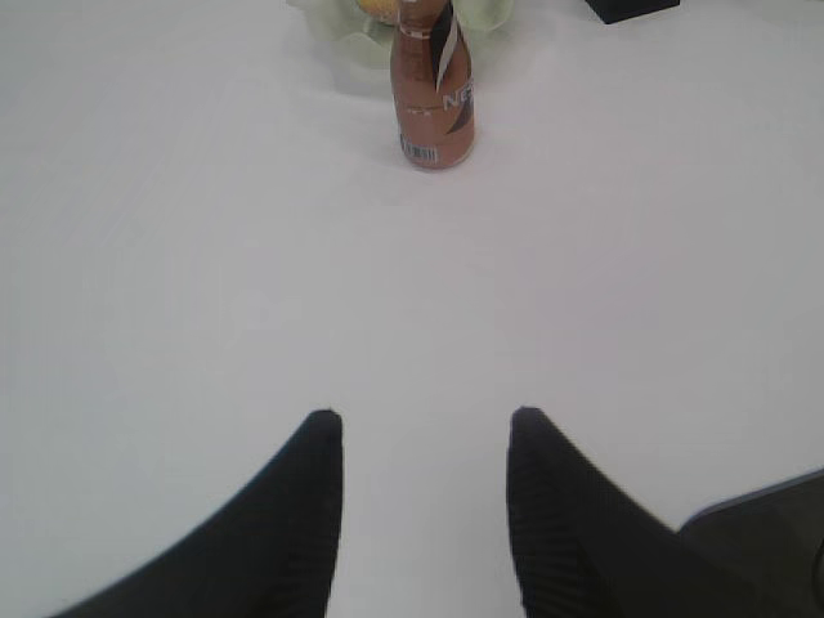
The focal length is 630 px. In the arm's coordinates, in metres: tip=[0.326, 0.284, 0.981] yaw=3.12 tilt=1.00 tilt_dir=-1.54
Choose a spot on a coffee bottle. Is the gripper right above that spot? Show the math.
Coffee bottle: pixel (434, 97)
Where the gripper would land: below the picture
Offset right in the picture: about -0.003 m
Offset up in the picture: about 0.314 m
Picture right, in the arm's axes = (cos(yaw), sin(yaw)) = (cos(3.12), sin(3.12)) = (-1.000, 0.022)
Picture up, in the arm's axes = (-sin(yaw), cos(yaw)) = (-0.022, -1.000)
Move = offset right * picture right + offset up * picture up = -0.003 * (-1.000, 0.022) + 0.314 * (-0.022, -1.000) = (-0.004, -0.314) m
Target = tip + move = (0.326, 0.284) + (-0.004, -0.314) = (0.322, -0.030) m
Length of the move = sqrt((-0.004)^2 + (-0.314)^2) = 0.314 m
Lined up (within 0.02 m)? 0.314 >= 0.02, so no
